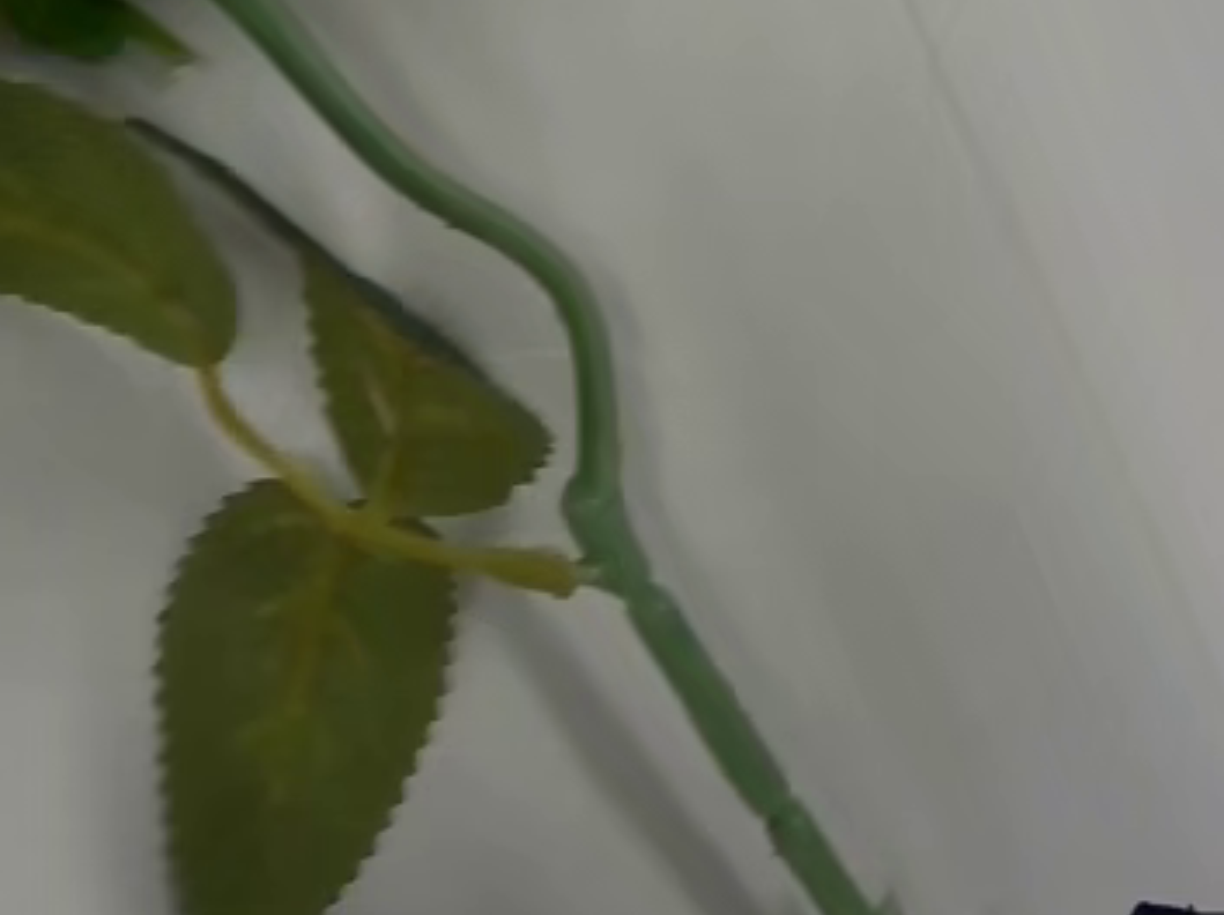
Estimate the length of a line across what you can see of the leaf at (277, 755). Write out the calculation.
Real size ≈ 2.9 cm
Edges: (161, 702), (394, 808)
Size in the image = √((394 − 161)² + (808 − 702)²) = 256 px
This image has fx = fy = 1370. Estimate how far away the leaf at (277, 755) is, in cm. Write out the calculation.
Distance = focal length × real size / size in the image = 1370 × 2.9 / 256 = 15.5 cm
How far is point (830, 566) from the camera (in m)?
0.173
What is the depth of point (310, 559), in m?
0.152
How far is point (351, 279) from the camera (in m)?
0.161
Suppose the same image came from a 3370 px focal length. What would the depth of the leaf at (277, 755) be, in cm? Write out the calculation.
Distance = focal length × real size / size in the image = 3370 × 2.9 / 256 = 38.2 cm
